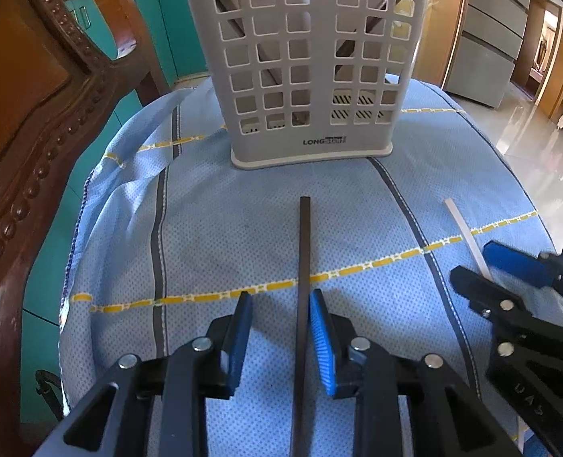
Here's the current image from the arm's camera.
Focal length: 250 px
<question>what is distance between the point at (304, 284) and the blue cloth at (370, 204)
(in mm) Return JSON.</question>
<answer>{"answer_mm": 72}</answer>
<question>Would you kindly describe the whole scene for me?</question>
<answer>A surface is covered with a blue cloth that has dark and yellow stripes, and a thin dark brown stick and a pale stick lie on it. A white slotted plastic basket stands at the back, while black gripper fingers reach in from the bottom and another black mechanical part is visible at the right. Carved dark wood is on the left, with teal cabinets behind it.</answer>
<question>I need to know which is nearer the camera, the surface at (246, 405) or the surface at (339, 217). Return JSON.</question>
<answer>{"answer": "surface at (246, 405)"}</answer>
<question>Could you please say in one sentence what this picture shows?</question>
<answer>A black gripper is positioned around a thin dark brown stick lying on a blue cloth, with a white slotted plastic basket behind it.</answer>
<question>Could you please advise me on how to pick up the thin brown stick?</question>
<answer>Grip it gently across its narrow sides.</answer>
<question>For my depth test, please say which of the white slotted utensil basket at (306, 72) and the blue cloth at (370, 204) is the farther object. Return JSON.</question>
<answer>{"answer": "blue cloth"}</answer>
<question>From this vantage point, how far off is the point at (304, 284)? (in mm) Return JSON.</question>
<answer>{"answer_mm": 128}</answer>
